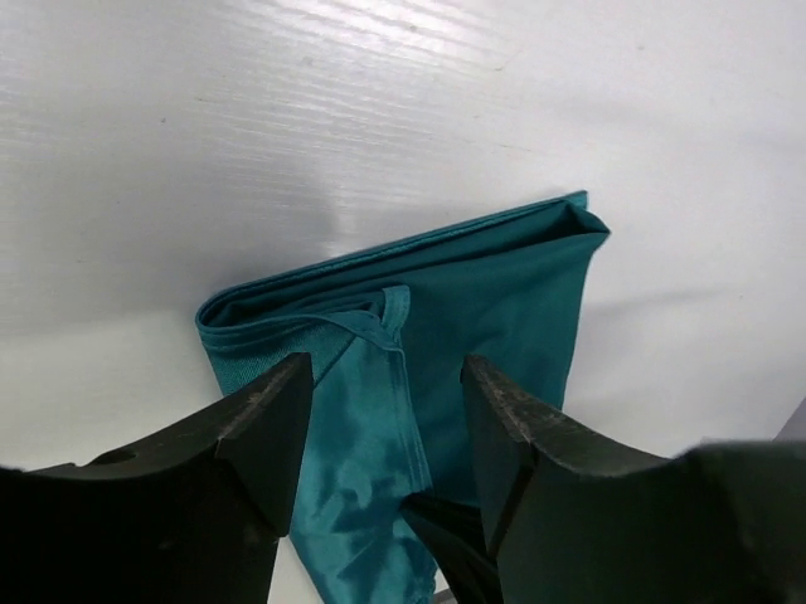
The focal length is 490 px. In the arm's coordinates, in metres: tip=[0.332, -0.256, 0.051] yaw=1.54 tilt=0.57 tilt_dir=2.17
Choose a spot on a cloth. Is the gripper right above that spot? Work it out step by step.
Cloth: pixel (387, 317)
Going straight down, the gripper lands at: (353, 320)
Gap right in the picture ≈ 0.013 m
Gap up in the picture ≈ -0.005 m
Picture right, in the arm's axes = (cos(yaw), sin(yaw)) = (cos(1.54), sin(1.54)) = (0.031, 1.000)
Picture up, in the arm's axes = (-sin(yaw), cos(yaw)) = (-1.000, 0.031)
Move = gap right × picture right + gap up × picture up = 0.013 × (0.031, 1.000) + (-0.005) × (-1.000, 0.031) = (0.005, 0.013) m
New position = tip + move = (0.332, -0.256) + (0.005, 0.013) = (0.337, -0.243) m
Length of the move = √(0.005² + 0.013²) = 0.014 m
Lined up (within 0.02 m)? 0.014 < 0.02, so yes
